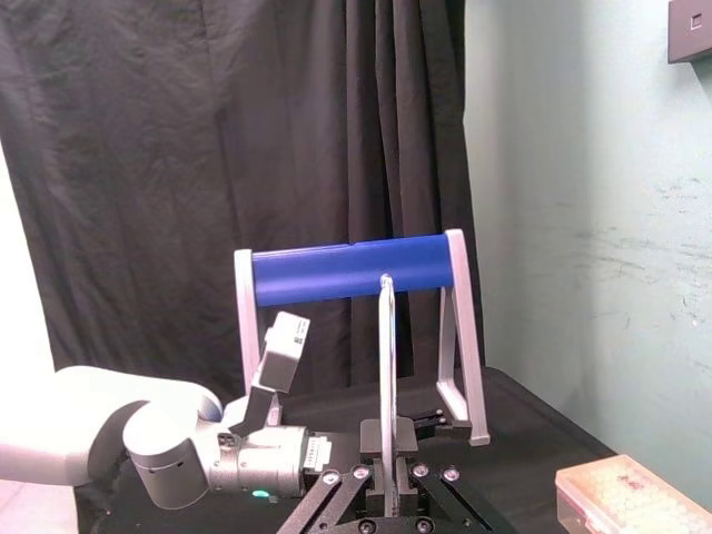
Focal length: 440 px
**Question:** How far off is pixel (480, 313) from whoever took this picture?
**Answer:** roughly 0.99 metres

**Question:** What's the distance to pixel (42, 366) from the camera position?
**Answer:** roughly 1.33 metres

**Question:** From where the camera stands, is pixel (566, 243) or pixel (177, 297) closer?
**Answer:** pixel (566, 243)

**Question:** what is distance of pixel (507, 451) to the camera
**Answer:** roughly 0.56 metres

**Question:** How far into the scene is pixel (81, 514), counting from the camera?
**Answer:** roughly 1.40 metres

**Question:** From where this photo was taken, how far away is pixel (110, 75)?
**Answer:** roughly 1.22 metres

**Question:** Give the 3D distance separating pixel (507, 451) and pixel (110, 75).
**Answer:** roughly 1.37 metres

